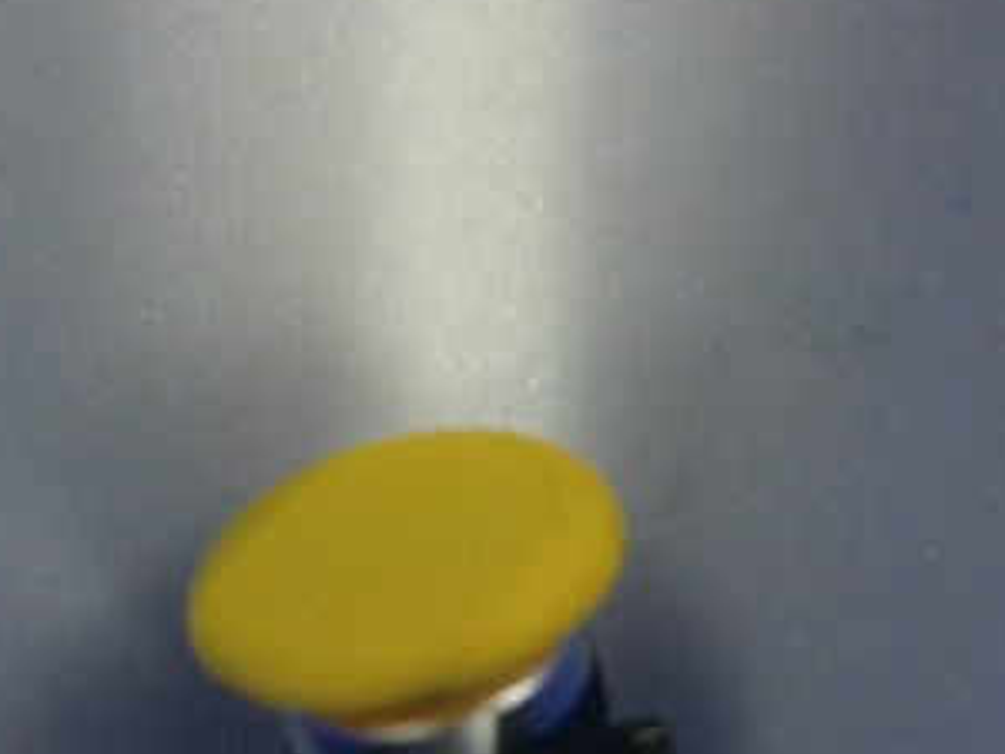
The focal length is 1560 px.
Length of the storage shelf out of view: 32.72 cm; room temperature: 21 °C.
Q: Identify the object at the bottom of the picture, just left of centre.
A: It is a smooth, yellow, rounded disc that looks like a push button.
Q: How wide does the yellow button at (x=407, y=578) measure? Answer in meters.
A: Approximately 0.042 meters.
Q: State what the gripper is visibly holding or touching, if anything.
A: Nothing that can be seen
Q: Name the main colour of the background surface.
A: Grey
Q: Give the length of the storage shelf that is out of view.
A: The storage shelf is 32.72 cm long.
